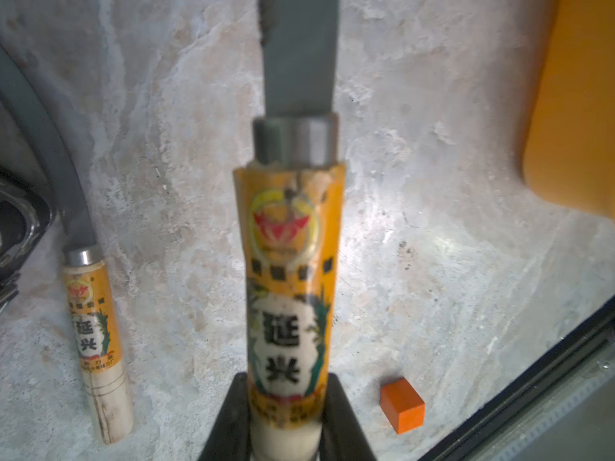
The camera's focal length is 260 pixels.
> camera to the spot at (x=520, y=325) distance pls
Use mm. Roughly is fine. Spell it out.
three hundred seventeen millimetres
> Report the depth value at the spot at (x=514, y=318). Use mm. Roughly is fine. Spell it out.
three hundred ten millimetres
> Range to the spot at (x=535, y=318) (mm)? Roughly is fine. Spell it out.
three hundred twenty-two millimetres
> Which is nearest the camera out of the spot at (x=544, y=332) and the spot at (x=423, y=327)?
the spot at (x=423, y=327)
